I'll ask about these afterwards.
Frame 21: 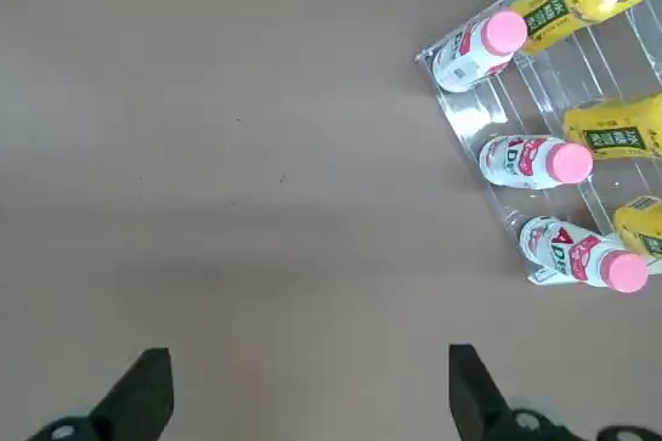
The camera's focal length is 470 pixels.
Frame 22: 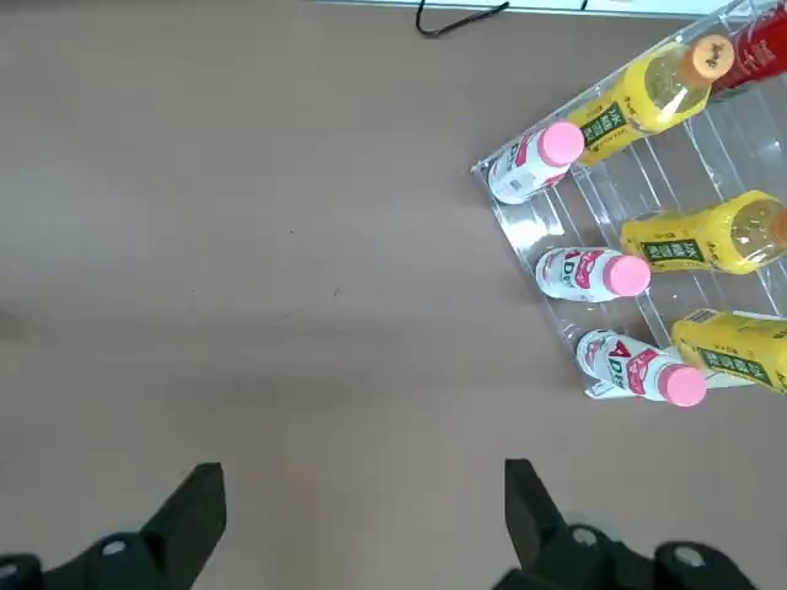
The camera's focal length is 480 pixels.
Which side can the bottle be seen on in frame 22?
Right.
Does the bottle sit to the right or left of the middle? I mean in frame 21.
Right.
